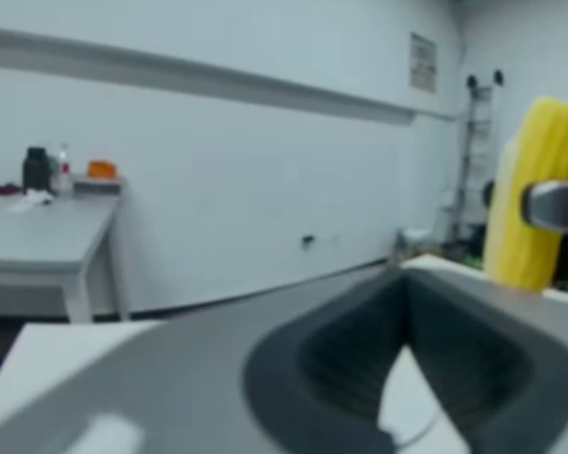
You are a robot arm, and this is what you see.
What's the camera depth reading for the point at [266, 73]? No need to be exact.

163 cm

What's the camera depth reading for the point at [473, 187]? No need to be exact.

247 cm

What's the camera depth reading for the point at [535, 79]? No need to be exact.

163 cm

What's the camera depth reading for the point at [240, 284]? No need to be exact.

201 cm

